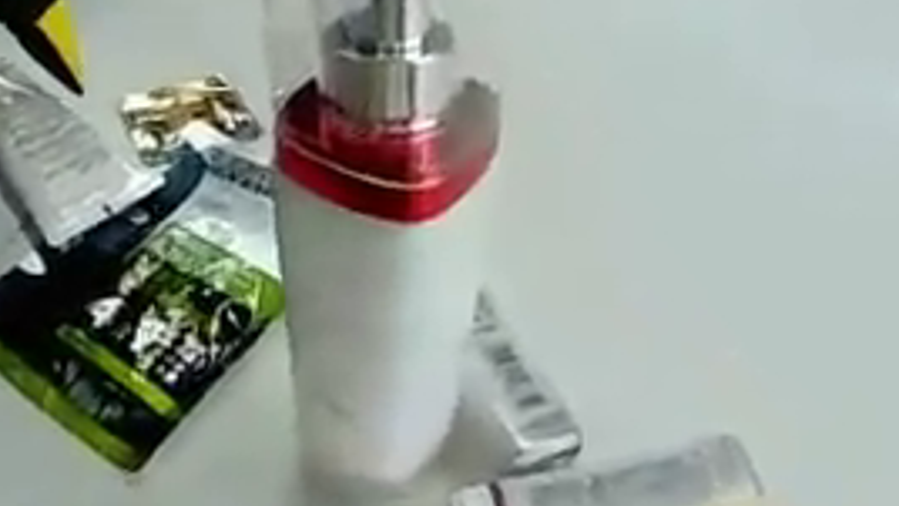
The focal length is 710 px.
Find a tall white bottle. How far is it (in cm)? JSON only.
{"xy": [384, 118], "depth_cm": 12.2}
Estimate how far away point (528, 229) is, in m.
0.30
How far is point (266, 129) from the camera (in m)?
0.35
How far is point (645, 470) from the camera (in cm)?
17.8
